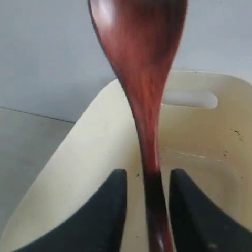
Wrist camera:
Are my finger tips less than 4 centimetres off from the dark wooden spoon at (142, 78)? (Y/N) N
